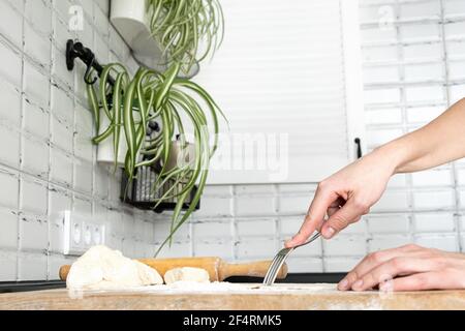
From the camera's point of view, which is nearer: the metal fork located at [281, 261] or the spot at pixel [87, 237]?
The metal fork located at [281, 261] sits closer.
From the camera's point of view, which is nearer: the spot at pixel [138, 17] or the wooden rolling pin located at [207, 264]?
The wooden rolling pin located at [207, 264] sits closer.
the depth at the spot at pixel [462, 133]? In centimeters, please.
The spot at pixel [462, 133] sits about 165.2 centimeters away.
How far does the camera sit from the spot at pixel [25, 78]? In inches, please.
Around 64.2 inches.
